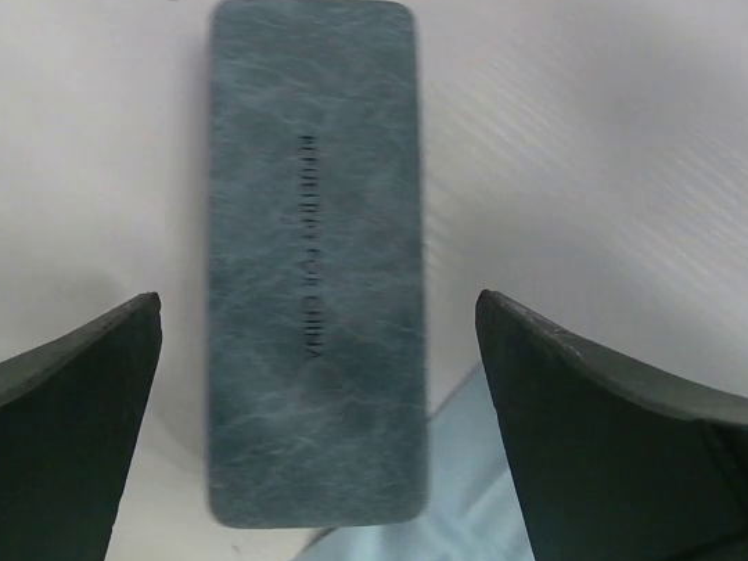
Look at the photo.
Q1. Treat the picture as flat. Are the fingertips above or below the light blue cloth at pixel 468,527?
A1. In the picture, the fingertips are above the light blue cloth at pixel 468,527.

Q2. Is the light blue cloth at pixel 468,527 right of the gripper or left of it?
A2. Right, judging by the image.

